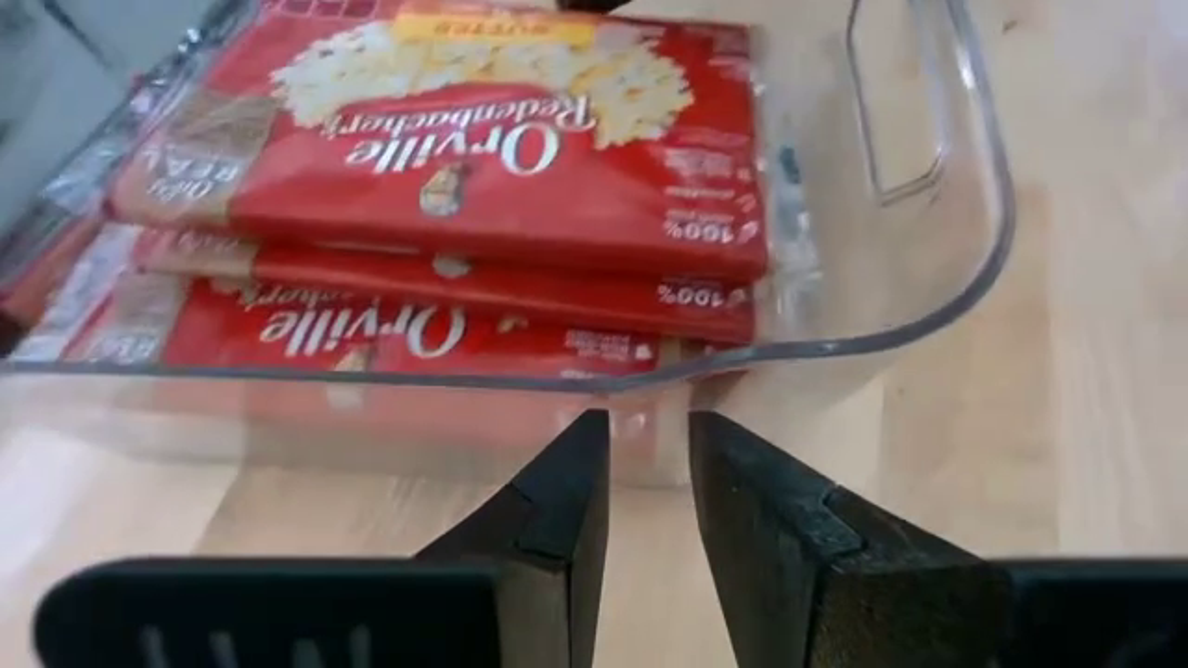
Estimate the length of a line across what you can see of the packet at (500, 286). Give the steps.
True span ≈ 15.9 cm
Edge pixels: (141, 246), (753, 315)
Span in the image = √((753 - 141)² + (315 - 246)²) = 616 px
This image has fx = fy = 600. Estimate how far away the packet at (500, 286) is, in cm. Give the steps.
Depth = focal length × true span / span in the image = 600 × 15.9 / 616 = 15.5 cm
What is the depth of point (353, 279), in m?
0.15
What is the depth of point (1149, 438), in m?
0.17
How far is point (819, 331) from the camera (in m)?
0.20
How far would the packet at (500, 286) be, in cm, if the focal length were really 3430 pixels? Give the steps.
Depth = focal length × true span / span in the image = 3430 × 15.9 / 616 = 88.5 cm
